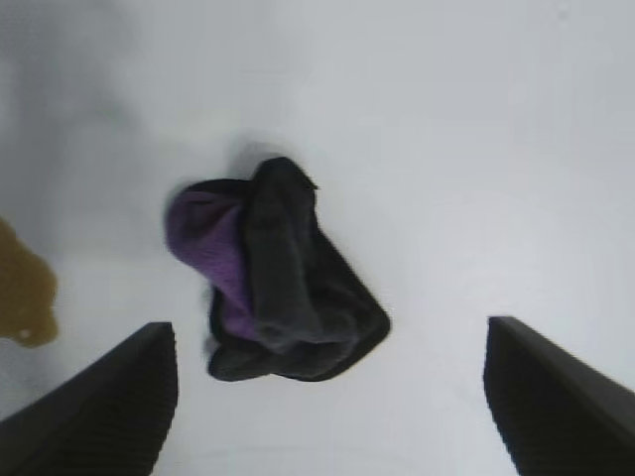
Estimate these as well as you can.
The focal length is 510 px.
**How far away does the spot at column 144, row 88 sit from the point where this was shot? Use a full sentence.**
Measured from the camera, the spot at column 144, row 88 is 28.2 cm away.

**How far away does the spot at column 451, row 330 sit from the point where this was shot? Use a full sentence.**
Measured from the camera, the spot at column 451, row 330 is 28.7 cm away.

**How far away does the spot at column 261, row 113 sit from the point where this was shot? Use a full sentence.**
Measured from the camera, the spot at column 261, row 113 is 28.2 cm away.

